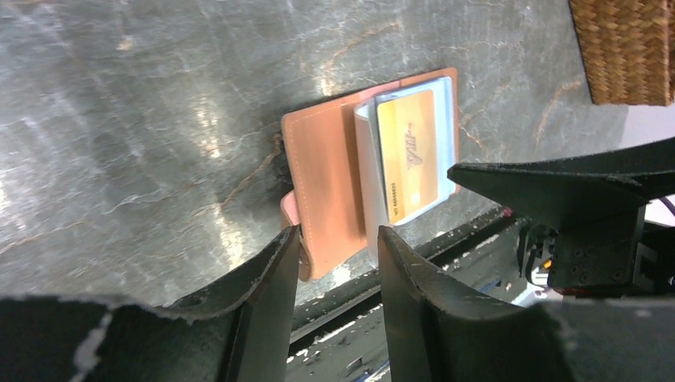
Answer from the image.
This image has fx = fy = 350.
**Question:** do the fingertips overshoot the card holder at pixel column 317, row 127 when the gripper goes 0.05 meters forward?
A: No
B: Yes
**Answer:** A

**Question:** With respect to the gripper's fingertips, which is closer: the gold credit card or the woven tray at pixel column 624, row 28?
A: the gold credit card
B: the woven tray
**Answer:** A

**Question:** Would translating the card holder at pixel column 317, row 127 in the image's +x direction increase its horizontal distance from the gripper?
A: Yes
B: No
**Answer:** B

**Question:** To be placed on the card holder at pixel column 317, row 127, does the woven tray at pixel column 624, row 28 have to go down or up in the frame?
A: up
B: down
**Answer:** B

